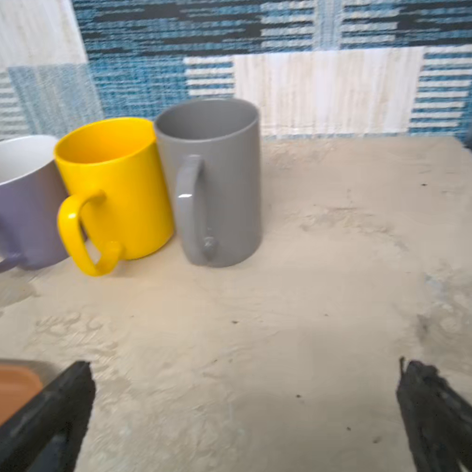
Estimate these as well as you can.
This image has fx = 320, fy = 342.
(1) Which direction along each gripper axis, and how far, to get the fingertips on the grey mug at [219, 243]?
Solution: You'd move 1.9 cm to the left, 5.3 cm down and 15.1 cm forward.
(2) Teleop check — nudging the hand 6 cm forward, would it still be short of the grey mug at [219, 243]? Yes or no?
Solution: yes
